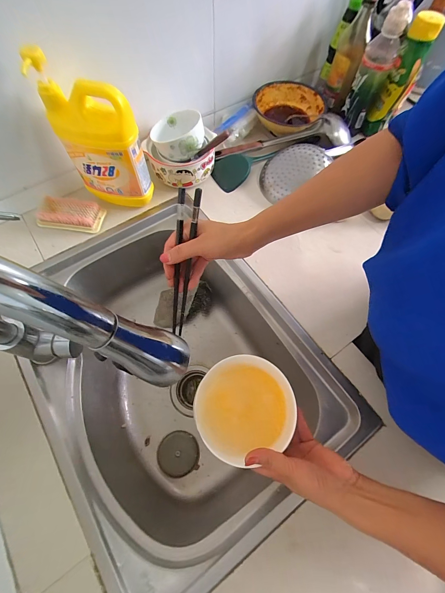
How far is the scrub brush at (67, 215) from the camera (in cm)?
53.8
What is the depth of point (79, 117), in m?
0.43
